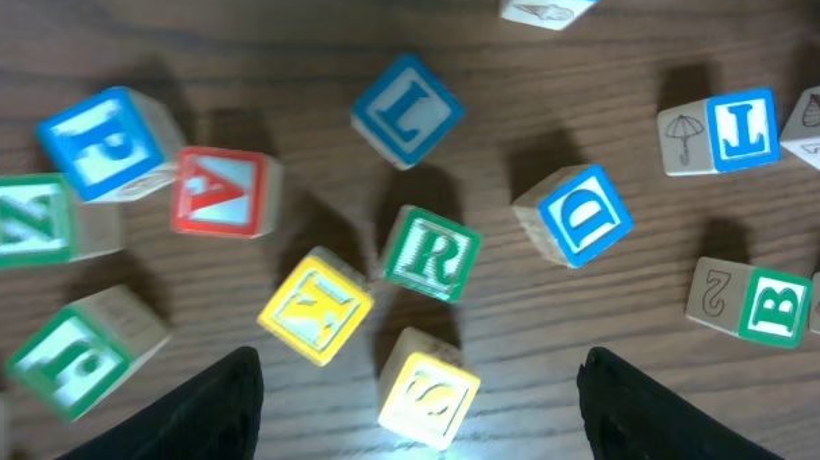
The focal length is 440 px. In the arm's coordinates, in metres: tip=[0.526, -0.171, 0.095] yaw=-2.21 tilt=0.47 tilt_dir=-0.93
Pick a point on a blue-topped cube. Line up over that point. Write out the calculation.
Blue-topped cube: at (407, 111)
Where the gripper would land: (383, 292)
Gap right in the picture ≈ 0.005 m
Gap up in the picture ≈ 0.071 m
Picture right, in the arm's axes = (cos(yaw), sin(yaw)) = (cos(-2.21), sin(-2.21)) = (-0.597, -0.803)
Picture up, in the arm's axes = (-sin(yaw), cos(yaw)) = (0.803, -0.597)
Move = gap right * picture right + gap up * picture up = 0.005 * (-0.597, -0.803) + 0.071 * (0.803, -0.597) = (0.054, -0.046) m
Target = tip + move = (0.526, -0.171) + (0.054, -0.046) = (0.580, -0.217) m
Length of the move = sqrt(0.054^2 + (-0.046)^2) = 0.071 m
Lined up before the move (within 0.02 m)? 0.071 >= 0.02, so no
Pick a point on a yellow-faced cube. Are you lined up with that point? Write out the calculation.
Yellow-faced cube: at (316, 309)
Where the gripper would land: (383, 292)
Gap right in the picture ≈ -0.026 m
Gap up in the picture ≈ 0.000 m
Picture right, in the arm's axes = (cos(yaw), sin(yaw)) = (cos(-2.21), sin(-2.21)) = (-0.597, -0.803)
Picture up, in the arm's axes = (-sin(yaw), cos(yaw)) = (0.803, -0.597)
Move = gap right * picture right + gap up * picture up = -0.026 * (-0.597, -0.803) + 0.000 * (0.803, -0.597) = (0.016, 0.021) m
Target = tip + move = (0.526, -0.171) + (0.016, 0.021) = (0.542, -0.150) m
Length of the move = sqrt(0.016^2 + 0.021^2) = 0.026 m
Lined up (within 0.02 m)? 0.026 >= 0.02, so no
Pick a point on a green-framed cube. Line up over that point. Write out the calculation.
Green-framed cube: at (431, 251)
Where the gripper would land: (383, 292)
Gap right in the picture ≈ 0.014 m
Gap up in the picture ≈ 0.021 m
Picture right, in the arm's axes = (cos(yaw), sin(yaw)) = (cos(-2.21), sin(-2.21)) = (-0.597, -0.803)
Picture up, in the arm's axes = (-sin(yaw), cos(yaw)) = (0.803, -0.597)
Move = gap right * picture right + gap up * picture up = 0.014 * (-0.597, -0.803) + 0.021 * (0.803, -0.597) = (0.009, -0.024) m
Target = tip + move = (0.526, -0.171) + (0.009, -0.024) = (0.535, -0.195) m
Length of the move = sqrt(0.009^2 + (-0.024)^2) = 0.026 m
Lined up before the move (within 0.02 m)? 0.026 >= 0.02, so no
